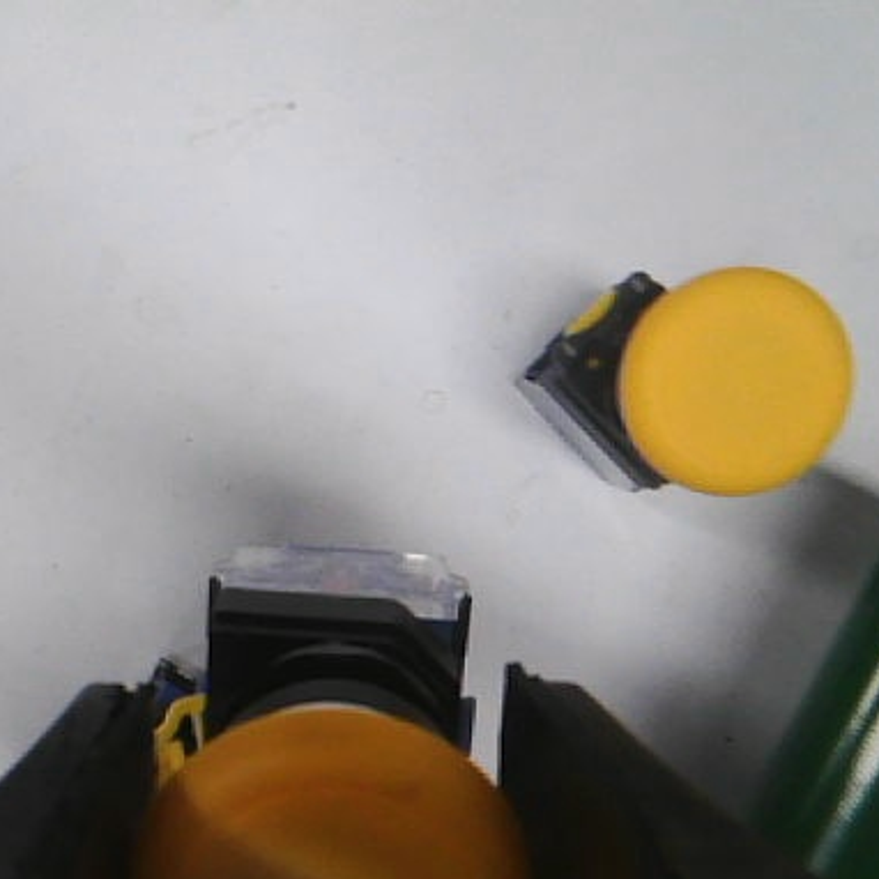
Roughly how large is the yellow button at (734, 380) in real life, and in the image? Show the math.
Actual span ≈ 3.8 cm
Edges: (620, 380), (852, 380)
Span in the image = 852 - 620 = 232 px
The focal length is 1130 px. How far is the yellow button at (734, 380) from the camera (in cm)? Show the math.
Distance = focal length * actual span / span in the image = 1130 * 3.8 / 232 = 18.5 cm
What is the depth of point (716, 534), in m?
0.27
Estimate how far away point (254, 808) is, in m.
0.10
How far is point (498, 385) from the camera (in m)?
0.26
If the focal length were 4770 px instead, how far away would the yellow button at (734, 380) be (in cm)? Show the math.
Distance = focal length * actual span / span in the image = 4770 * 3.8 / 232 = 78.1 cm
